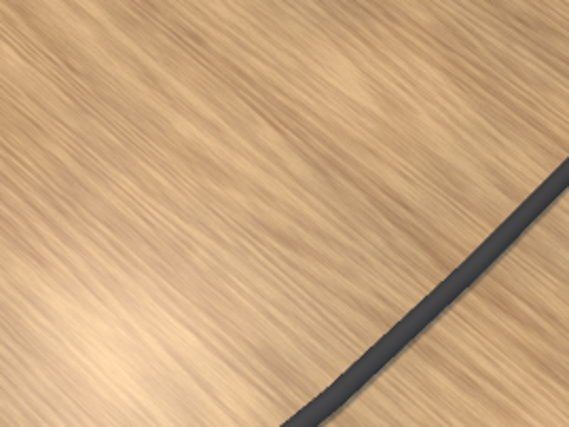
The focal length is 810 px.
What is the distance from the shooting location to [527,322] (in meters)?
0.211

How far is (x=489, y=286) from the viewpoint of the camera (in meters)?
0.215

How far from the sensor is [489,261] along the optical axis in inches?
8.37

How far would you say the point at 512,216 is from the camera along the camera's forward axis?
21.7cm
